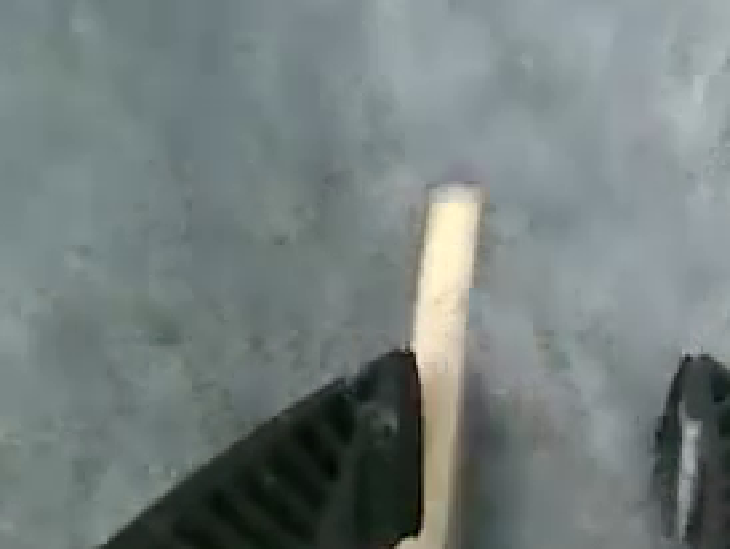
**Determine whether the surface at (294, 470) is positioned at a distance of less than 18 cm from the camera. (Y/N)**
Y

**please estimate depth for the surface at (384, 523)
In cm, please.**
12.6 cm

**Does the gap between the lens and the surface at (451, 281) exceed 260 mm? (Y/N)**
N

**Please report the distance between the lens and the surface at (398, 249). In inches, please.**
5.6 in

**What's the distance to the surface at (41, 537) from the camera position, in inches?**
5.6 in

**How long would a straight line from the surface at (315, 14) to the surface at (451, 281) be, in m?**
0.035 m

